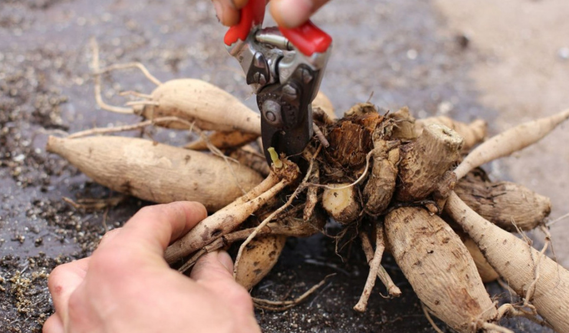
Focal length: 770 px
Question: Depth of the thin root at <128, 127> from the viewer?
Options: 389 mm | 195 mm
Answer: 389 mm

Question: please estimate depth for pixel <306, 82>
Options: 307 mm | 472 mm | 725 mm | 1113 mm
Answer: 307 mm

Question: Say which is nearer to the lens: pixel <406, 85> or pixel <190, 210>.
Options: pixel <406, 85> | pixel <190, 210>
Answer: pixel <190, 210>

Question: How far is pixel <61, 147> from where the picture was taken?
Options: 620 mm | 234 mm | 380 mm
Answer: 380 mm

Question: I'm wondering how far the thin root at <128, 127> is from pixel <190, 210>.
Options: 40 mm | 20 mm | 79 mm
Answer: 79 mm

